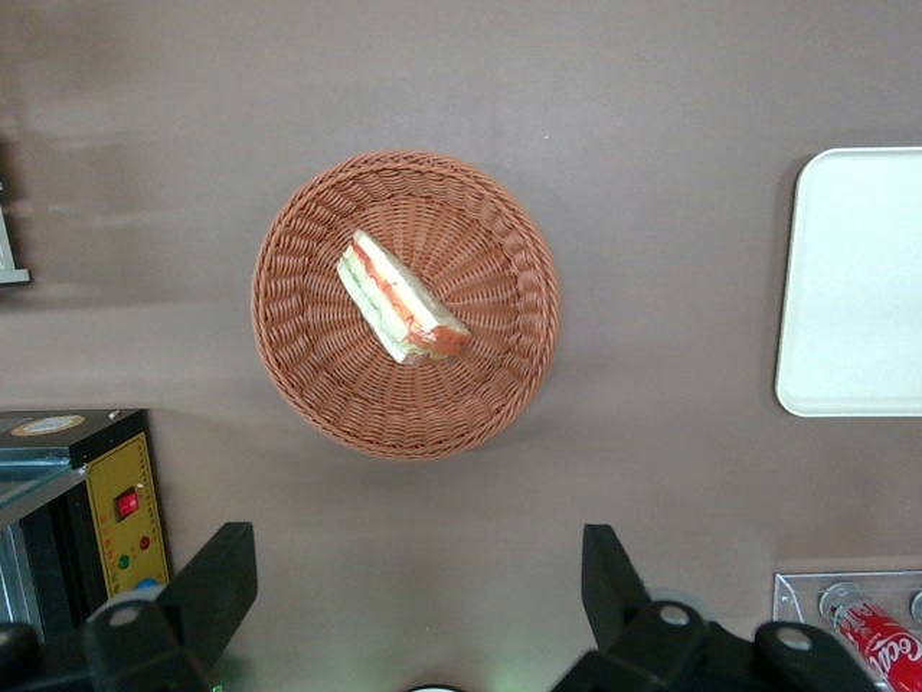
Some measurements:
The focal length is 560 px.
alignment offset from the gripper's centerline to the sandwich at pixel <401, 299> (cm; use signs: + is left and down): [+4, -5]
